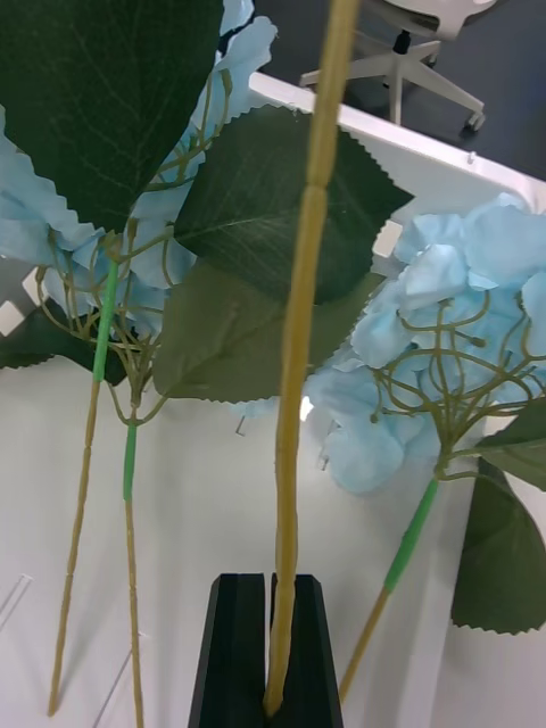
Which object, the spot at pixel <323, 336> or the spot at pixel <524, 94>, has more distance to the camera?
the spot at pixel <524, 94>

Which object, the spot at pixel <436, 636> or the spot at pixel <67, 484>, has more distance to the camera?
the spot at pixel <67, 484>

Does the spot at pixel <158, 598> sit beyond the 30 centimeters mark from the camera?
nope

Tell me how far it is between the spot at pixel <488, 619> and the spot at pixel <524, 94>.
about 215.7 centimeters

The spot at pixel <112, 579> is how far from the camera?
about 20.4 centimeters

